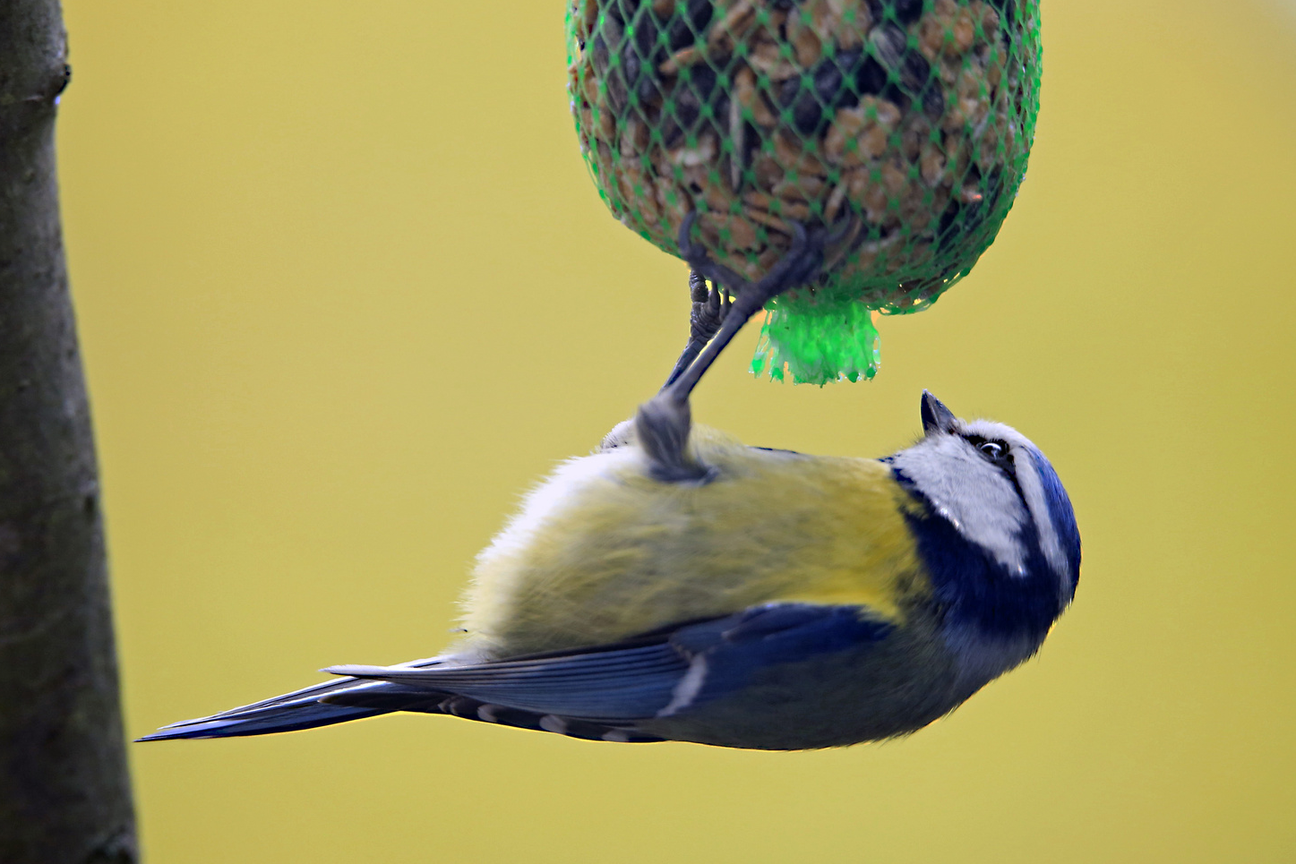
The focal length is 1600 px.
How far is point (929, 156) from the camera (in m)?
0.170
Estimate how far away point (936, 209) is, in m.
0.173
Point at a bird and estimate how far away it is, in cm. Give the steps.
Location: (740, 595)
Endpoints: (152, 733), (1073, 531)
Size in pixels = √((1073 - 152)² + (733 - 531)²) = 943 px
True size ≈ 11.0 cm
Depth = focal length · true size / size in pixels = 1600 · 11.0 / 943 = 18.7 cm
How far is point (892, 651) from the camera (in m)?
0.183
